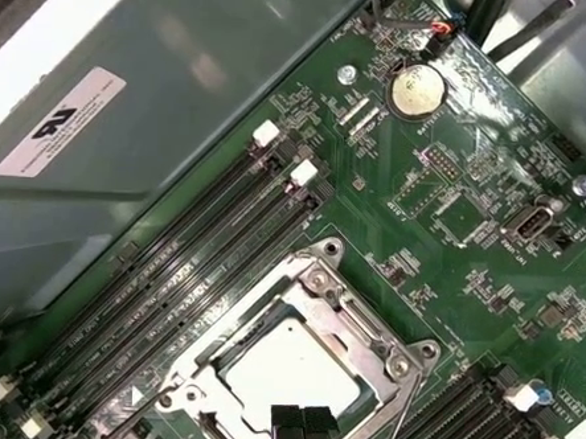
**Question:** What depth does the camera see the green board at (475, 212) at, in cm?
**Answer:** 21.0 cm

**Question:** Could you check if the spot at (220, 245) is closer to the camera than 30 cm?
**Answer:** Yes

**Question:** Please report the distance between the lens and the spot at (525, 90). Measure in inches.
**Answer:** 8.7 in

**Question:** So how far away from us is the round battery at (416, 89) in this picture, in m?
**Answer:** 0.204 m

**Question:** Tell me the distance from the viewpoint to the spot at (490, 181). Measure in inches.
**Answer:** 8.2 in

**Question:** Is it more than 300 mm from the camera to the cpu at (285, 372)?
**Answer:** No

